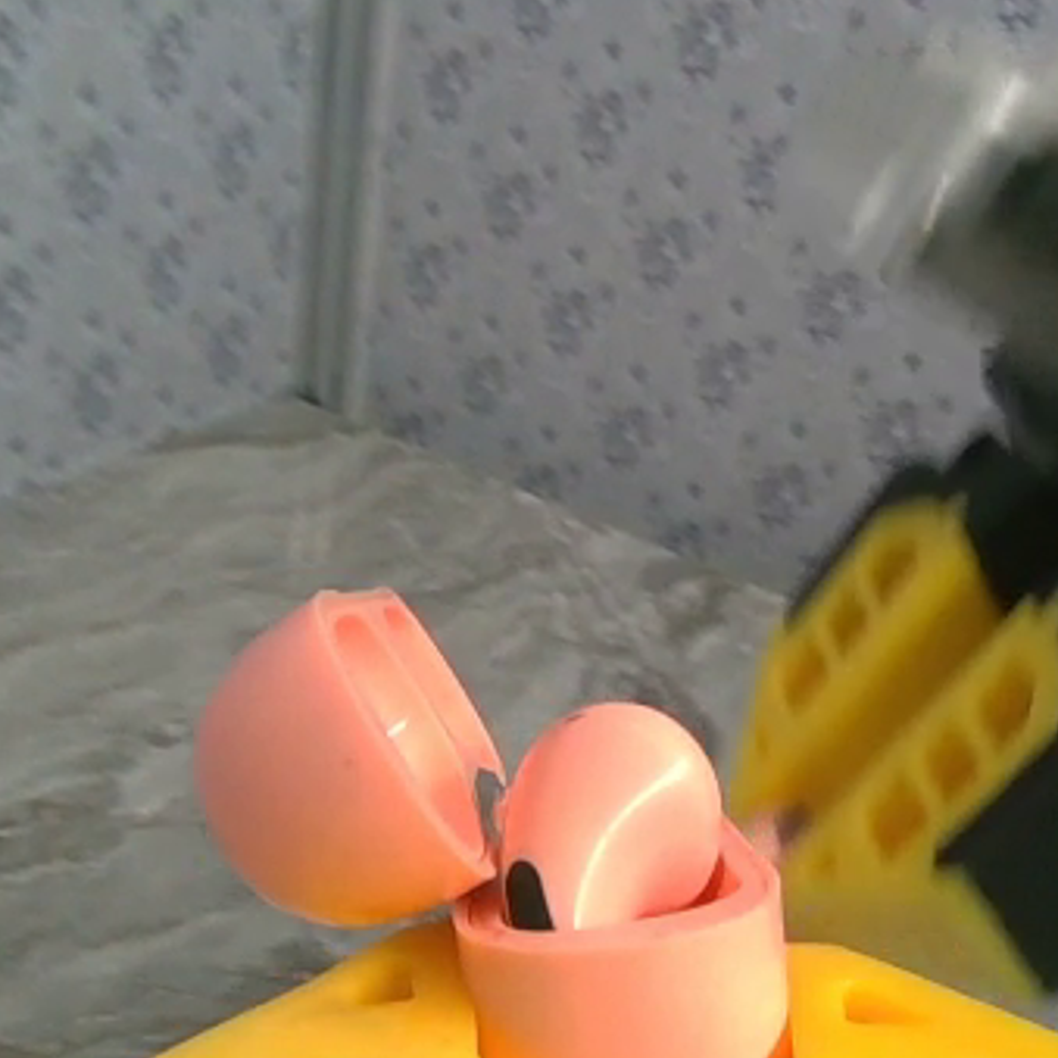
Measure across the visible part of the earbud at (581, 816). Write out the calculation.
Physical span ≈ 1.5 cm
Endpoints: (500, 816), (719, 816)
Apparent span = 719 - 500 = 219 px
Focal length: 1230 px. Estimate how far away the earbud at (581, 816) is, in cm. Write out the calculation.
Depth = focal length × physical span / apparent span = 1230 × 1.5 / 219 = 8.4 cm
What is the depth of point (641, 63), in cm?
74.6
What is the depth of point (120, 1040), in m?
0.40
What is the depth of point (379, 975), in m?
0.08
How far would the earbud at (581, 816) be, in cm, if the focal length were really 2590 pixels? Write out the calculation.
Depth = focal length × physical span / apparent span = 2590 × 1.5 / 219 = 17.7 cm
